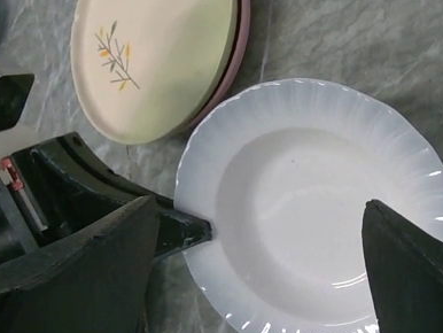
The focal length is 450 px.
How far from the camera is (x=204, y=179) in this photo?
0.30m

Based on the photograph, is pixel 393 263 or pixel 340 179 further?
pixel 340 179

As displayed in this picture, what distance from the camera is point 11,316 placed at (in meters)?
0.07

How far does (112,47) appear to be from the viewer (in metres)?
0.44

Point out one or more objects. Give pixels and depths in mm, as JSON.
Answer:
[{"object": "cream sprig plate", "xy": [155, 18], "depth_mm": 397}, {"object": "pink plate", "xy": [244, 16], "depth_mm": 343}]

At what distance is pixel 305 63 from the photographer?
1.099 ft

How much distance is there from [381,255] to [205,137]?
0.19 metres

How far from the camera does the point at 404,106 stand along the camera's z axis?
0.926 ft

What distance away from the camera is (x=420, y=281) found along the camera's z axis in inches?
3.31

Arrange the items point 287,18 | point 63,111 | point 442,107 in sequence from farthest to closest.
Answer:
point 63,111 → point 287,18 → point 442,107

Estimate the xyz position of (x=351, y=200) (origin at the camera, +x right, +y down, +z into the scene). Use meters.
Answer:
(0.084, 0.022, 0.283)

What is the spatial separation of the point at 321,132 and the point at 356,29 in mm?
92

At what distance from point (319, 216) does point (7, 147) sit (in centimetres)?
20.4

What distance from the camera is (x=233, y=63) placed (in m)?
0.35

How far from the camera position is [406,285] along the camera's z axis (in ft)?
0.31

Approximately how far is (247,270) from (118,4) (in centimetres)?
27.9

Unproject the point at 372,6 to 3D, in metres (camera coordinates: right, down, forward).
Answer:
(0.104, -0.111, 0.298)

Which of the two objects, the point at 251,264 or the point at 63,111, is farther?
the point at 63,111
